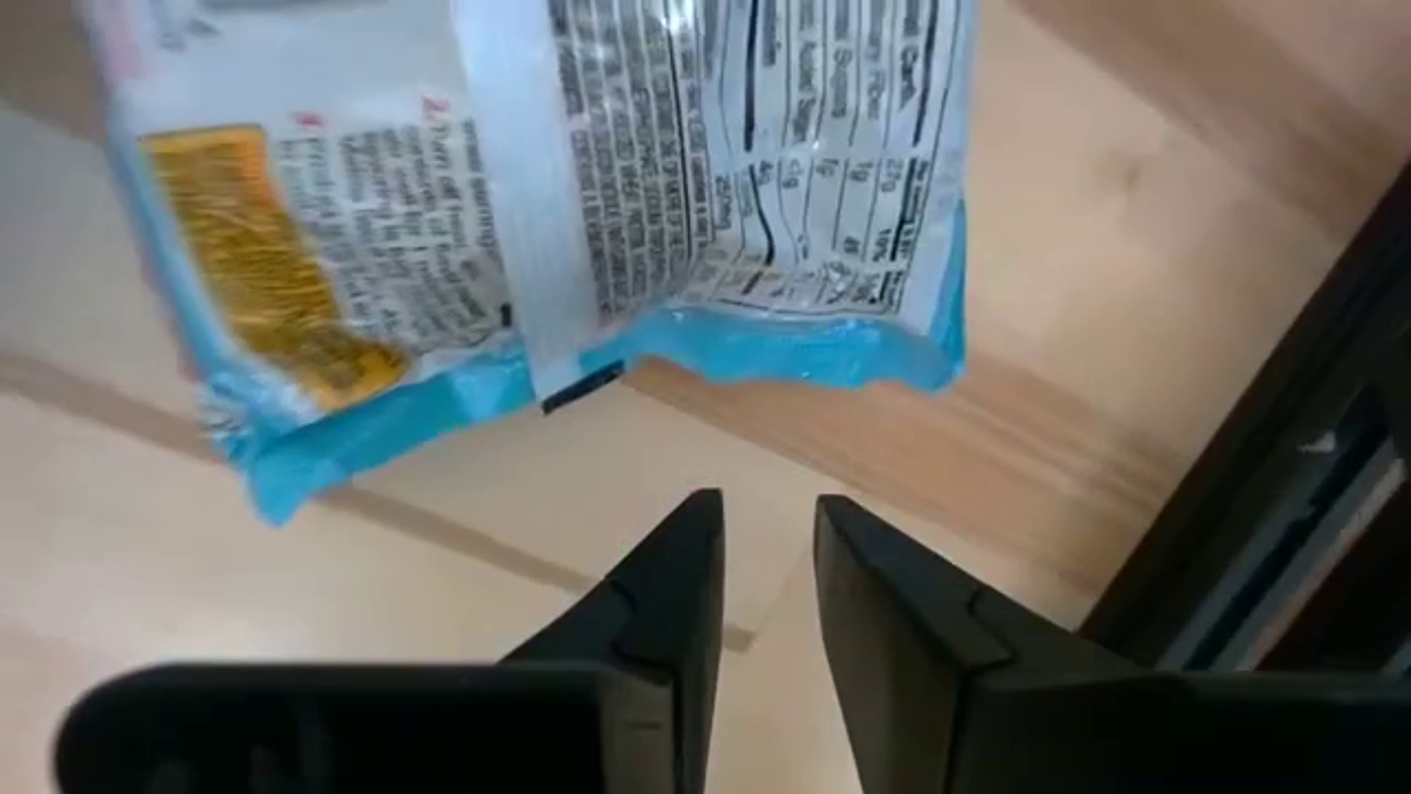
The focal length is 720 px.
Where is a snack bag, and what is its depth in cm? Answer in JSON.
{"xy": [481, 197], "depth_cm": 8.0}
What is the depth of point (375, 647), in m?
0.139
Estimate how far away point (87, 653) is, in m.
0.130
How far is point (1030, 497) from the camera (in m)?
0.154
